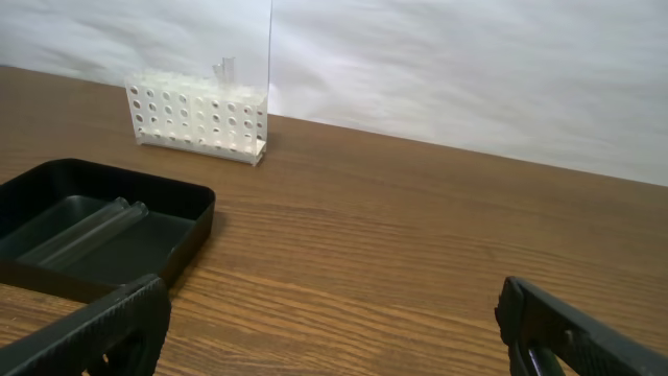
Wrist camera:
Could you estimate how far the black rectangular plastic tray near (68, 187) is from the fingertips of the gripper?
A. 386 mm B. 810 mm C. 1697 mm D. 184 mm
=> A. 386 mm
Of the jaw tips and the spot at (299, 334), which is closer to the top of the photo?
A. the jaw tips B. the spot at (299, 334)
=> A. the jaw tips
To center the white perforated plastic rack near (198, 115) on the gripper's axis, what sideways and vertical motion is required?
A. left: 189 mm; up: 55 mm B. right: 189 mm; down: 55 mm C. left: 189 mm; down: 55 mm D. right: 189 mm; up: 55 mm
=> C. left: 189 mm; down: 55 mm
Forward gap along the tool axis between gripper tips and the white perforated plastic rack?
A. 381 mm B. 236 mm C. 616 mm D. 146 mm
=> A. 381 mm
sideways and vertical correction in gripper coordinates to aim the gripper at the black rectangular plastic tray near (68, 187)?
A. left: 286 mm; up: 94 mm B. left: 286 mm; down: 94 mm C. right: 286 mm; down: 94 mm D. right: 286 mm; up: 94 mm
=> B. left: 286 mm; down: 94 mm
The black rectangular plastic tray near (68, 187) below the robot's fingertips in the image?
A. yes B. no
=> B. no
